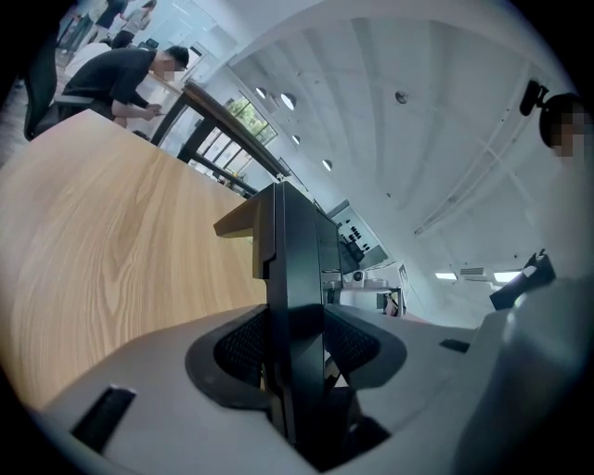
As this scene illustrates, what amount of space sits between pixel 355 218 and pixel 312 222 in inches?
290.29

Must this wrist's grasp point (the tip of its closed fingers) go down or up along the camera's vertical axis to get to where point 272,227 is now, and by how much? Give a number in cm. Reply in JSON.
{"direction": "up", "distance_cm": 6.1}

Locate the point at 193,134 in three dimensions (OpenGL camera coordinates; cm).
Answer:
(-42.5, 43.2, -42.9)

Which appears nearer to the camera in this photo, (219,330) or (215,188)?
(219,330)

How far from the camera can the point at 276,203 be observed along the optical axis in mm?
112

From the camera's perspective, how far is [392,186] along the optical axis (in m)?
4.26

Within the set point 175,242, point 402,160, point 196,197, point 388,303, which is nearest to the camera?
point 388,303

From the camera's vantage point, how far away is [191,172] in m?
0.46

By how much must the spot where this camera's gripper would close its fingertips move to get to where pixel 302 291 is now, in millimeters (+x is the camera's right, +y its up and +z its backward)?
(-3, 11, 6)

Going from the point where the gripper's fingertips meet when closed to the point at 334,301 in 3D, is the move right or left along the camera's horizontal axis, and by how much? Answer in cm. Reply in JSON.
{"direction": "right", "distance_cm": 3.4}

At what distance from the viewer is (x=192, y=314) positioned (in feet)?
0.72

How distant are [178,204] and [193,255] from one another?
6.83 inches

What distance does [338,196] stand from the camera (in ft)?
21.20

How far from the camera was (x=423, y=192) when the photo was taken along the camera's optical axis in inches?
117.66

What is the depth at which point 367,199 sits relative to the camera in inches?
225.18

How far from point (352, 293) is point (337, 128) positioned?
5994 mm

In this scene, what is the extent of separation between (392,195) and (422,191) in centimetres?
164.2

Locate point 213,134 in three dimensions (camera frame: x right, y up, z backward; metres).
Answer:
(-3.467, 4.358, -4.607)

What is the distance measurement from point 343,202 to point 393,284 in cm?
696.2

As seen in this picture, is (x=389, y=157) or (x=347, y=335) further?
(x=389, y=157)

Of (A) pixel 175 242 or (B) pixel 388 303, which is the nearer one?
(B) pixel 388 303

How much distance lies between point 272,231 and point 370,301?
142 millimetres

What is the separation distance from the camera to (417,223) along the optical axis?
13.406 ft

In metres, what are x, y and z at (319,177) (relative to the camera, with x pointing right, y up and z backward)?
(1.178, 2.919, -6.481)

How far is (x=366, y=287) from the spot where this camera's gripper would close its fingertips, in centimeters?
15.1

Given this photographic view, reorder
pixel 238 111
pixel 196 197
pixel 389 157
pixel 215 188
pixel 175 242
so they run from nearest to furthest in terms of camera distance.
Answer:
pixel 175 242, pixel 196 197, pixel 215 188, pixel 389 157, pixel 238 111

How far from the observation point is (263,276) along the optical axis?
0.10m
